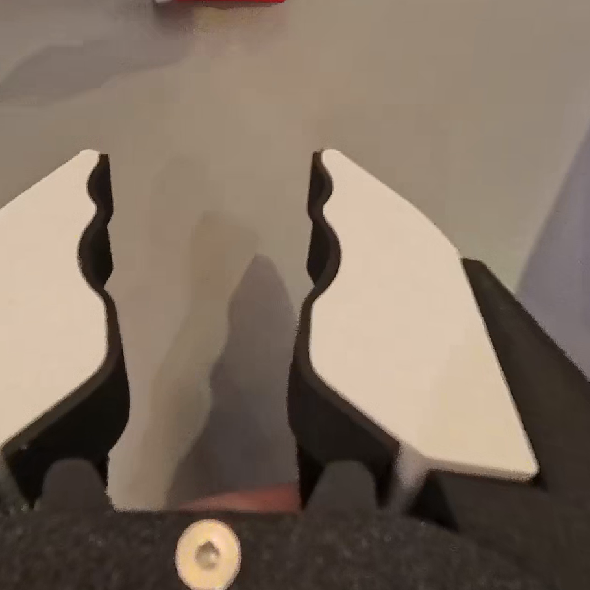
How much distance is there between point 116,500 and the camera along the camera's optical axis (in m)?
0.16

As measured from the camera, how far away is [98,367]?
7.1 centimetres

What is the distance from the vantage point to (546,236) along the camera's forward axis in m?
0.19

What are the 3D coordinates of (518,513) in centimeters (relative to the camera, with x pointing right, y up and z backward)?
(2.3, -2.2, -6.7)

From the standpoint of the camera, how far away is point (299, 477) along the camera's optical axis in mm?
163

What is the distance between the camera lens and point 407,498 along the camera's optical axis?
0.241ft

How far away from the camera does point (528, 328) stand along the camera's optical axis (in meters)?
0.09

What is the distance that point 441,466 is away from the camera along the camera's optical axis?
0.07 metres

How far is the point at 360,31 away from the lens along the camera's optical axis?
215 millimetres

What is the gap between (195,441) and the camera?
0.16 meters
